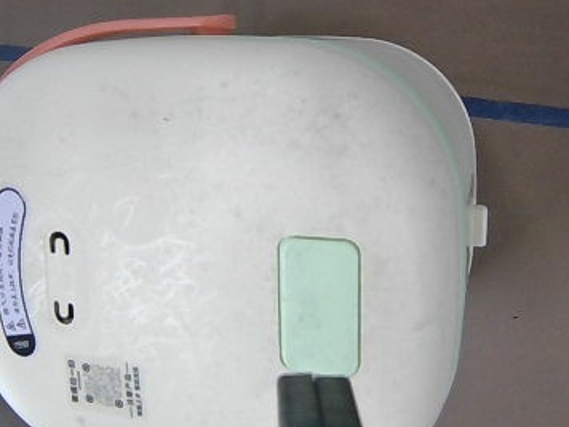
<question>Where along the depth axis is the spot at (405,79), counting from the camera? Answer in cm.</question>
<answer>Roughly 24.5 centimeters.</answer>
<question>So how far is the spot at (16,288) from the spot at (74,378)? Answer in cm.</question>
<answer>Roughly 3.8 centimeters.</answer>
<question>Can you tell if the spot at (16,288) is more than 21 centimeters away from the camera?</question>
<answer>Yes.</answer>
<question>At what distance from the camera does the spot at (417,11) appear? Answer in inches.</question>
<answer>Roughly 14.9 inches.</answer>
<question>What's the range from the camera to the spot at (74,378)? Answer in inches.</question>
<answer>Roughly 10.7 inches.</answer>
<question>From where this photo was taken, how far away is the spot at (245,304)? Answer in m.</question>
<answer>Roughly 0.242 meters.</answer>
